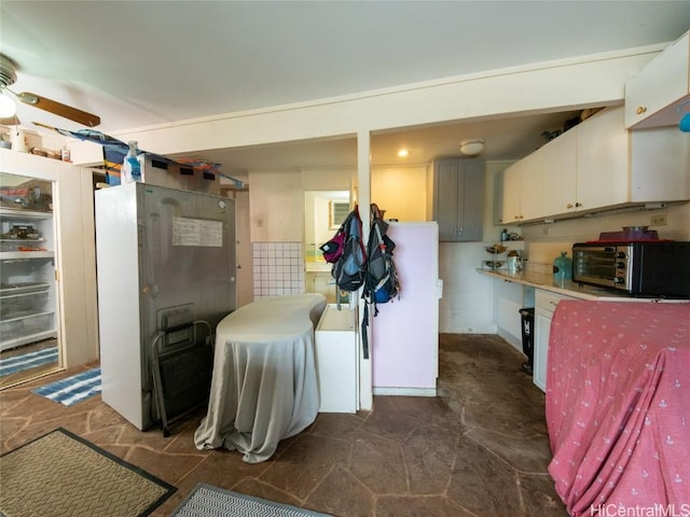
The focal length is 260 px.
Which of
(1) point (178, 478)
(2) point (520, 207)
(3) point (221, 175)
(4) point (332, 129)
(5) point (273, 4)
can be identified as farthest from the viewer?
(2) point (520, 207)

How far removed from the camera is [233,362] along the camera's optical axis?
1.66 meters

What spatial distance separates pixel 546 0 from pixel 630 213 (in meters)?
1.74

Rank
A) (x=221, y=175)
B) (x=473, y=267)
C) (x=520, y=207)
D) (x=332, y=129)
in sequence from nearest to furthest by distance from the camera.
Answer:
(x=332, y=129), (x=221, y=175), (x=520, y=207), (x=473, y=267)

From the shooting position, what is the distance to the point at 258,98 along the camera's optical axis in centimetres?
200

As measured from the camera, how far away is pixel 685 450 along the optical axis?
879mm

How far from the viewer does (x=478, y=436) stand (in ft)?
5.77

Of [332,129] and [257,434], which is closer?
[257,434]

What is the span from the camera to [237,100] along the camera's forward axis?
2031mm

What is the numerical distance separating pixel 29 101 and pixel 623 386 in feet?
11.1

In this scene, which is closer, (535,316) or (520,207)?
(535,316)

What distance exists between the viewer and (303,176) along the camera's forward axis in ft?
12.0

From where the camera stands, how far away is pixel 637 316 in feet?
4.15

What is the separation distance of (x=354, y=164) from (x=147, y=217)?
2.51 metres

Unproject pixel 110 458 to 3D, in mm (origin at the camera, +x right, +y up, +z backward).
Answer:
(-1426, -1216, -1578)

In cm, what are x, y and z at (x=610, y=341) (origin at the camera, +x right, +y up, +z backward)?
(115, -36, -112)

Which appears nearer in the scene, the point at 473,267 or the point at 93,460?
the point at 93,460

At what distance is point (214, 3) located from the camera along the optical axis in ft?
3.93

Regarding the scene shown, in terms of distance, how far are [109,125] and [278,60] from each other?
1991 mm

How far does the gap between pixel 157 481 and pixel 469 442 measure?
6.13 feet

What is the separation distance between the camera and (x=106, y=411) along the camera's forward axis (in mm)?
2018

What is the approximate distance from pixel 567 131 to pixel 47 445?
442 cm

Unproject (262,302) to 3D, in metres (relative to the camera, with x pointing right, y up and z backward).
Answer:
(-0.79, -0.42, -2.48)
